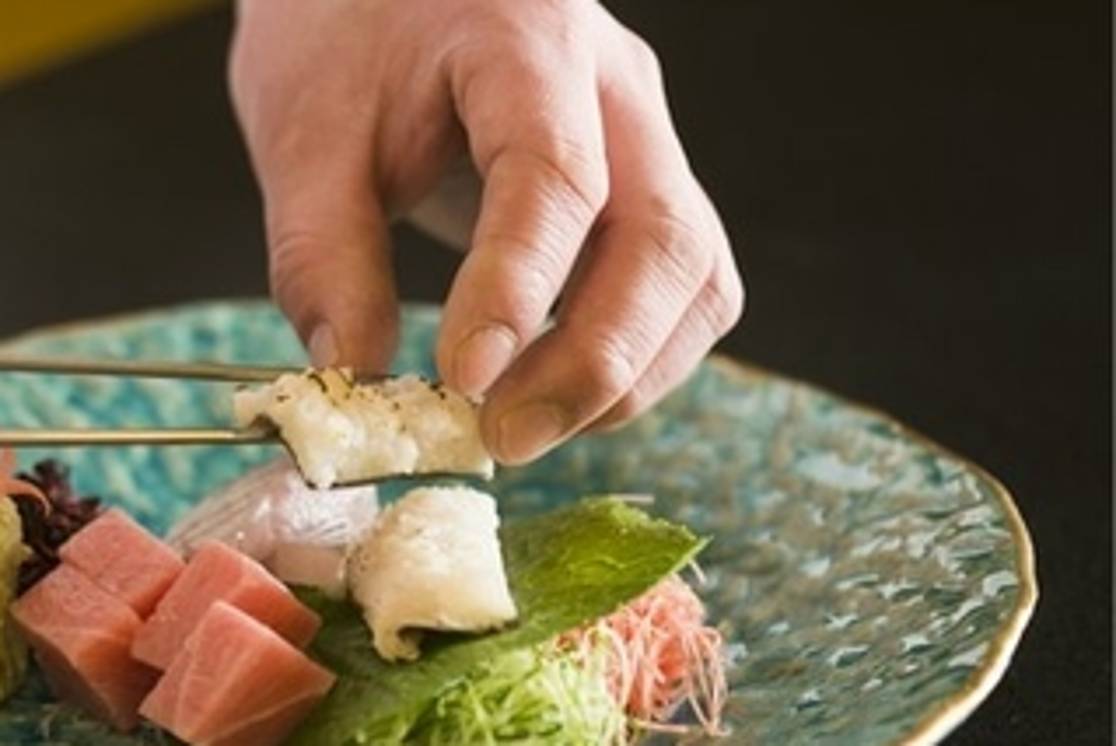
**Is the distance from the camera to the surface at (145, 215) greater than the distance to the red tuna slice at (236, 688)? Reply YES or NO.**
YES

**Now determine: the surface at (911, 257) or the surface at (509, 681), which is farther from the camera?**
surface at (911, 257)

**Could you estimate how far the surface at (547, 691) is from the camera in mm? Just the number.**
764

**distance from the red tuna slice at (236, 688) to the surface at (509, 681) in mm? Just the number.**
53

